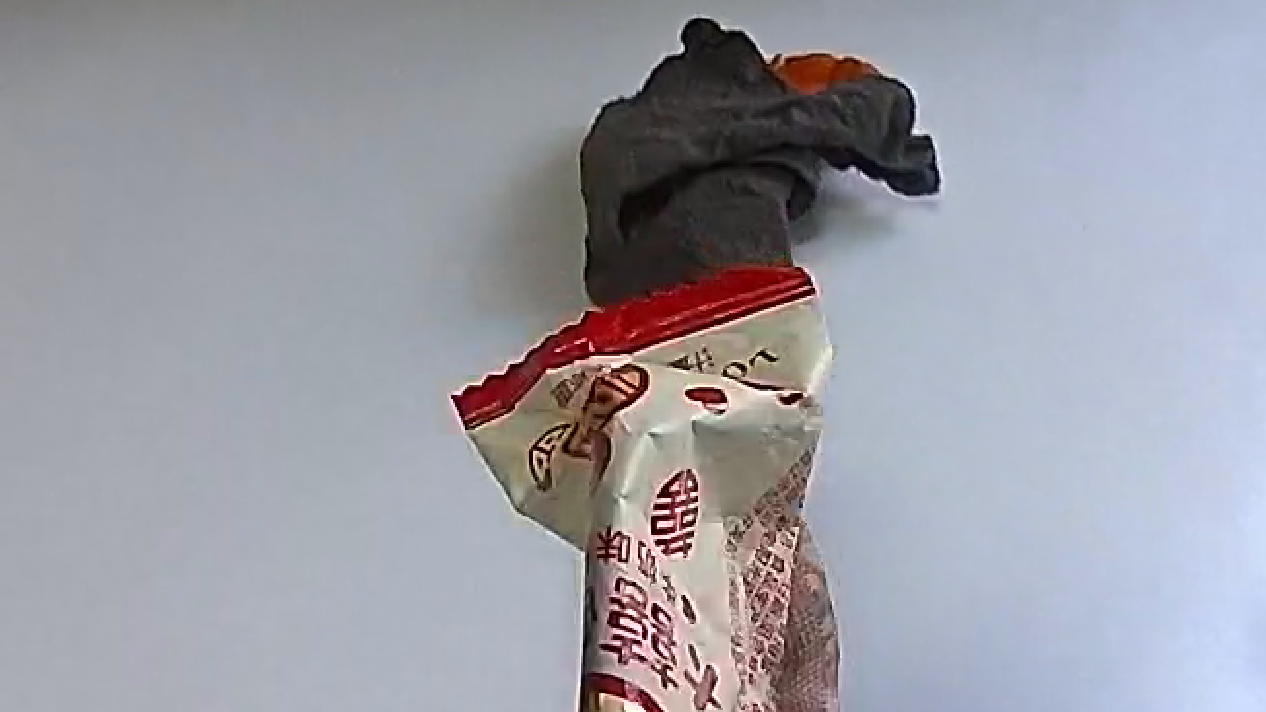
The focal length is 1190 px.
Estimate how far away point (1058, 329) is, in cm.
31.5
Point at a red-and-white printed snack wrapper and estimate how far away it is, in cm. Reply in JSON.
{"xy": [654, 430], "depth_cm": 12.0}
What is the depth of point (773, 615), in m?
0.124
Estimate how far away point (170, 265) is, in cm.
31.7
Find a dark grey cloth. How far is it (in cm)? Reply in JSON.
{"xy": [708, 158], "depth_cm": 29.4}
